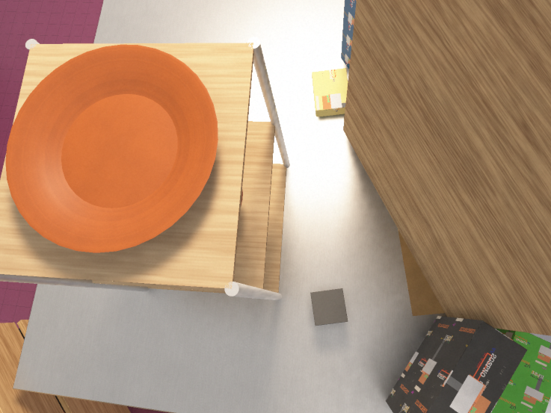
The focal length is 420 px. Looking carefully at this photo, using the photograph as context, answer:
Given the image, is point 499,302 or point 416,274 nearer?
point 499,302

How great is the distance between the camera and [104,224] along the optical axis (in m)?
0.396

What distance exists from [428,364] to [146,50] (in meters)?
0.556

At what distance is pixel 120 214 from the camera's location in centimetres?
40.1

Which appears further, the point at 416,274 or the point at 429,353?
the point at 416,274

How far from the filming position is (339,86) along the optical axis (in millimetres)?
810

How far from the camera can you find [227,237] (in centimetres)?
39.1

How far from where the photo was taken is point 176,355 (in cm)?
75.7

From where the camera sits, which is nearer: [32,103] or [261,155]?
[32,103]

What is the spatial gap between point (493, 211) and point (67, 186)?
0.413 meters

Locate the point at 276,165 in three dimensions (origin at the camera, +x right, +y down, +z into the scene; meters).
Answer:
(0.003, -0.080, 0.812)

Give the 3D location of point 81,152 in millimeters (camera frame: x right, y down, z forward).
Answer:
(-196, -54, 424)

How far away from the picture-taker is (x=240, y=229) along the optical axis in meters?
0.591

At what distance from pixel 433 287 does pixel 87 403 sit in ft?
2.668

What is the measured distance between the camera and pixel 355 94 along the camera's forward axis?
0.635 meters

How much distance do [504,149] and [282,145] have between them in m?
0.412

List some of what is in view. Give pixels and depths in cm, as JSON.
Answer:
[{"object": "box", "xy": [454, 376], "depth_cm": 50.5}, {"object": "plate", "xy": [111, 148], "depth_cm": 42.1}, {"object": "block", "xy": [329, 307], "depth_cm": 69.3}]

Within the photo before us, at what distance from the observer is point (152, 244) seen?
39.7 centimetres
